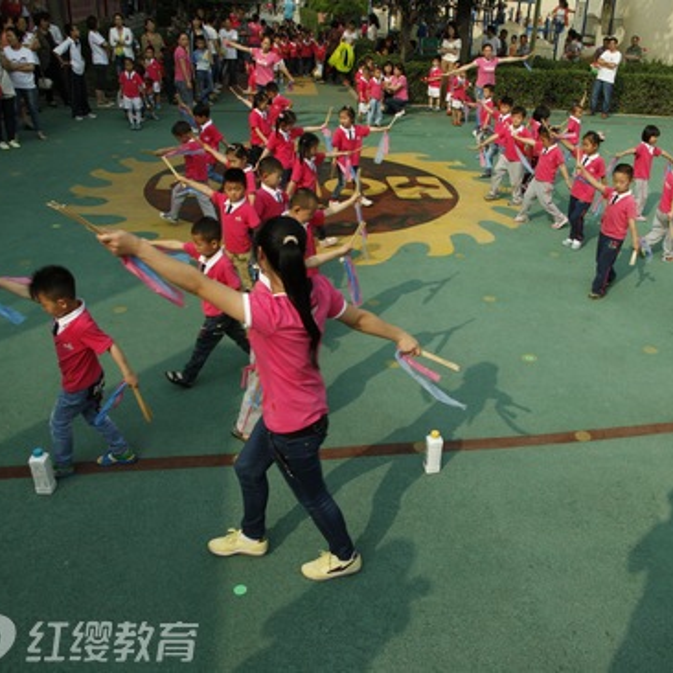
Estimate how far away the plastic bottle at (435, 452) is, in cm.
471.1
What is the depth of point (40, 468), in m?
4.316
